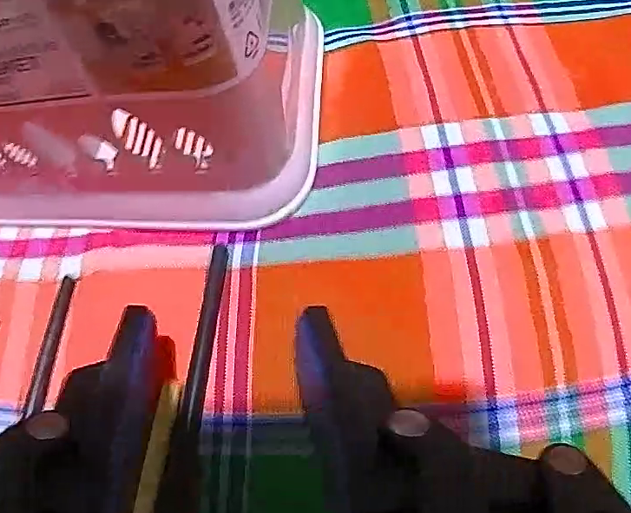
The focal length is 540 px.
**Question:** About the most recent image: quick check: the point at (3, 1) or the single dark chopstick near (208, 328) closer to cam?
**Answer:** point at (3, 1)

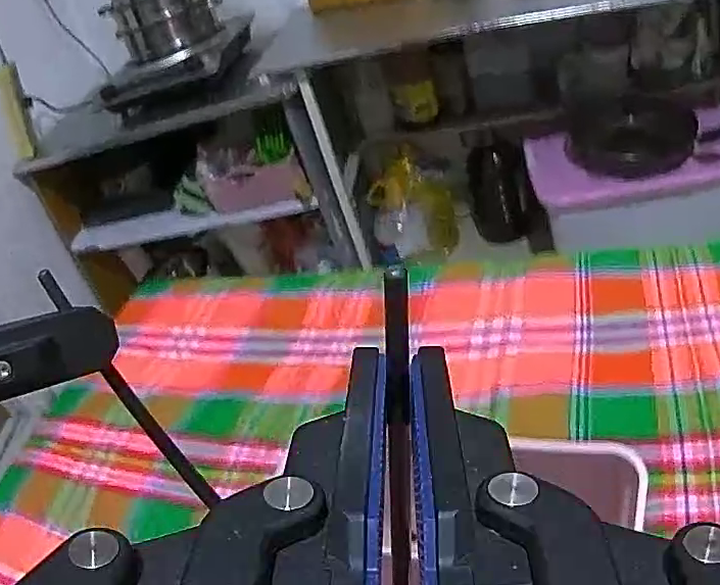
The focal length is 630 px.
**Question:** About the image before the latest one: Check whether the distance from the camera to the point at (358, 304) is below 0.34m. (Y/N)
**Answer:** Y

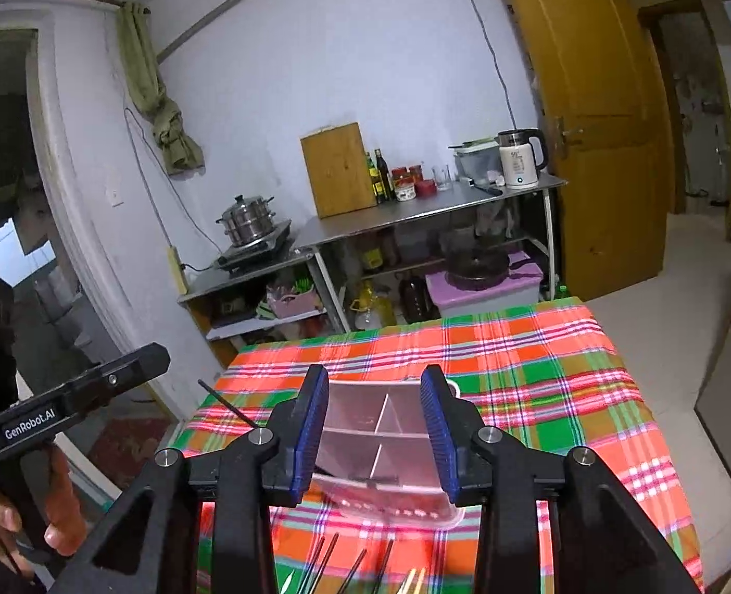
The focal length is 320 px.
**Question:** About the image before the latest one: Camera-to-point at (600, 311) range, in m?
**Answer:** 0.475

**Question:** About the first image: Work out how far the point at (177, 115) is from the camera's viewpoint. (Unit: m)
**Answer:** 0.119

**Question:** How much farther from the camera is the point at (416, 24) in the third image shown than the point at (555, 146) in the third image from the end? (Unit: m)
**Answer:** 1.028

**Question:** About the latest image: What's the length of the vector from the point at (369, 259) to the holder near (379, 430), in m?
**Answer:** 1.401

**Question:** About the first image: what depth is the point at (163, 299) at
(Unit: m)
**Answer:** 0.146

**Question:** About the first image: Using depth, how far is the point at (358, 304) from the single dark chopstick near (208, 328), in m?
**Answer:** 0.040

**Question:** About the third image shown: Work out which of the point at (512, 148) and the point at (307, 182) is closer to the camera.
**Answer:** point at (512, 148)

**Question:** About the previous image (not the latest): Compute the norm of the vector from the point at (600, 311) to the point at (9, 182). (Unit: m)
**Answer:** 1.362

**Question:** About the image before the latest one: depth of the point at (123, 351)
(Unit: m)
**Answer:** 0.611

